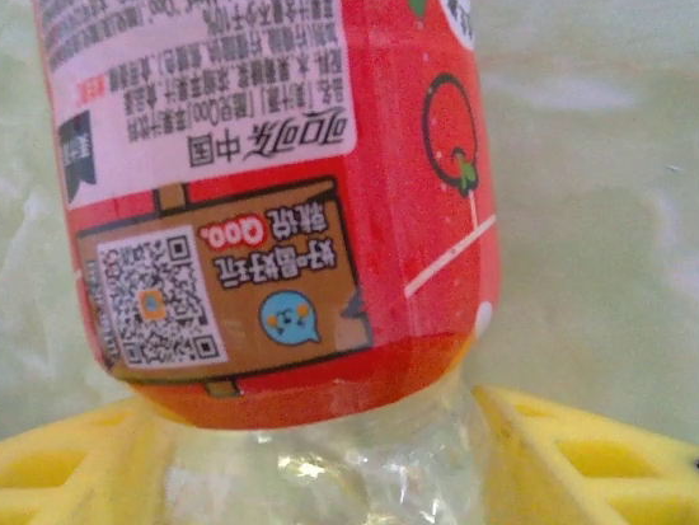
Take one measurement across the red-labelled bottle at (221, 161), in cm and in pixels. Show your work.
True size ≈ 6.4 cm
Opposite edges: (61, 182), (481, 128)
Apparent size = √((481 − 61)² + (182 − 128)²) = 423 px
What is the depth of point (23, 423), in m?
0.14
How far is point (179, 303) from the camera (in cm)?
6.5
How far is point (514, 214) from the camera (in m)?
0.10
